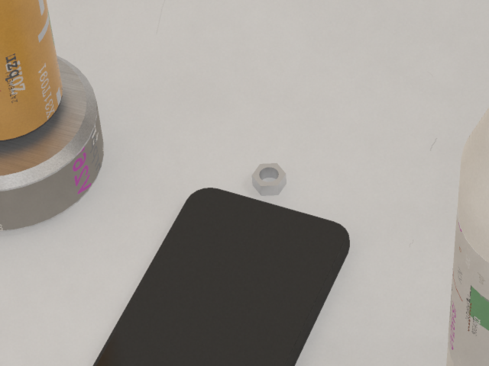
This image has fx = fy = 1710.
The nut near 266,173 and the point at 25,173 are 11 cm apart.
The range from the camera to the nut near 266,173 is 74 cm.
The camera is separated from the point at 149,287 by 70 cm.
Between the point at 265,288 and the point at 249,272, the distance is 1 cm.
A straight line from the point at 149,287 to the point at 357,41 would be 17 cm long.
